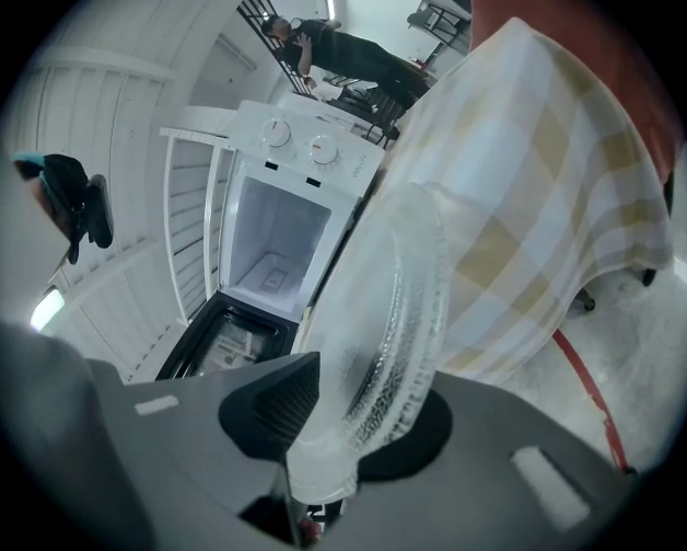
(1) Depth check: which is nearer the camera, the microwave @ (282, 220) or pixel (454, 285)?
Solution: Pixel (454, 285)
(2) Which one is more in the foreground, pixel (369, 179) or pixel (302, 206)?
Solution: Pixel (369, 179)
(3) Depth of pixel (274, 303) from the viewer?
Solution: 40.8 centimetres
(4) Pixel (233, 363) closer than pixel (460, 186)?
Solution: No
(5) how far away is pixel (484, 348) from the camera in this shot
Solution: 10.5 centimetres
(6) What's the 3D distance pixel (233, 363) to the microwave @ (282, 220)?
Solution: 44.9 centimetres
